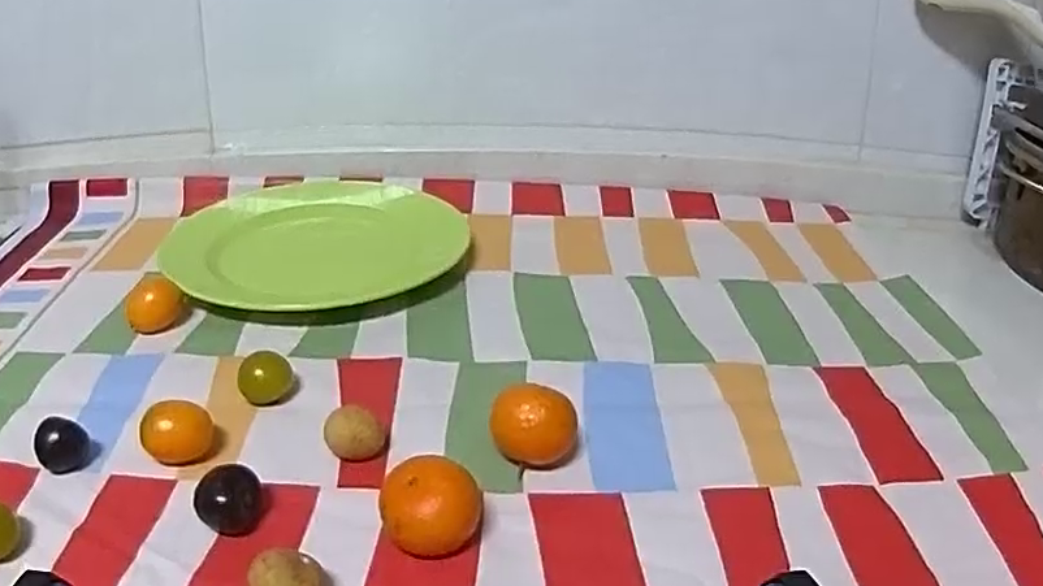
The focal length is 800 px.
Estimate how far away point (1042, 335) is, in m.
0.457
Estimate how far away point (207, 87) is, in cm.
64.9
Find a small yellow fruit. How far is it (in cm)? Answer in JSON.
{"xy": [356, 433], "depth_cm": 36.5}
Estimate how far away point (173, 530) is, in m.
0.330
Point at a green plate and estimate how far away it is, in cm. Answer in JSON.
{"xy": [321, 246], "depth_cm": 57.9}
